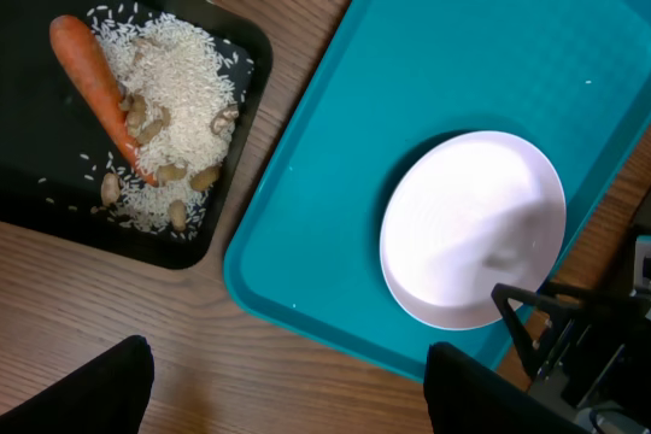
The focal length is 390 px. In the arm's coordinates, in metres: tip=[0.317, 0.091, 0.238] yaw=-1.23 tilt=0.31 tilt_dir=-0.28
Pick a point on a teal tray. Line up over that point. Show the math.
Teal tray: at (550, 71)
Going straight down, the gripper lands at: (235, 199)
Offset right in the picture ≈ 0.283 m
Offset up in the picture ≈ 0.114 m
Picture right, in the arm's axes = (cos(yaw), sin(yaw)) = (cos(-1.23), sin(-1.23)) = (0.334, -0.942)
Picture up, in the arm's axes = (-sin(yaw), cos(yaw)) = (0.942, 0.334)
Move = offset right · picture right + offset up · picture up = 0.283 · (0.334, -0.942) + 0.114 · (0.942, 0.334) = (0.202, -0.229) m
Goal = tip + move = (0.317, 0.091) + (0.202, -0.229) = (0.519, -0.138) m
Distance to move = √(0.202² + (-0.229)²) = 0.305 m
Lined up to begin with (within 0.02 m)? 0.305 ≥ 0.02, so no
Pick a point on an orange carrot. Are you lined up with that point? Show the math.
Orange carrot: at (76, 47)
Going straight down, the gripper lands at: (235, 199)
Offset right in the picture ≈ -0.106 m
Offset up in the picture ≈ 0.109 m
Picture right, in the arm's axes = (cos(yaw), sin(yaw)) = (cos(-1.23), sin(-1.23)) = (0.334, -0.942)
Picture up, in the arm's axes = (-sin(yaw), cos(yaw)) = (0.942, 0.334)
Move = offset right · picture right + offset up · picture up = -0.106 · (0.334, -0.942) + 0.109 · (0.942, 0.334) = (0.067, 0.136) m
Goal = tip + move = (0.317, 0.091) + (0.067, 0.136) = (0.384, 0.227) m
Distance to move = √(0.067² + 0.136²) = 0.152 m
Lined up (within 0.02 m)? 0.152 ≥ 0.02, so no
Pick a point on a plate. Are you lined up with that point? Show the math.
Plate: at (473, 229)
Going straight down, the gripper lands at: (235, 199)
Offset right in the picture ≈ 0.223 m
Offset up in the picture ≈ -0.032 m
Picture right, in the arm's axes = (cos(yaw), sin(yaw)) = (cos(-1.23), sin(-1.23)) = (0.334, -0.942)
Picture up, in the arm's axes = (-sin(yaw), cos(yaw)) = (0.942, 0.334)
Move = offset right · picture right + offset up · picture up = 0.223 · (0.334, -0.942) + (-0.032) · (0.942, 0.334) = (0.044, -0.221) m
Goal = tip + move = (0.317, 0.091) + (0.044, -0.221) = (0.361, -0.130) m
Distance to move = √(0.044² + (-0.221)²) = 0.225 m
Lined up (within 0.02 m)? 0.225 ≥ 0.02, so no
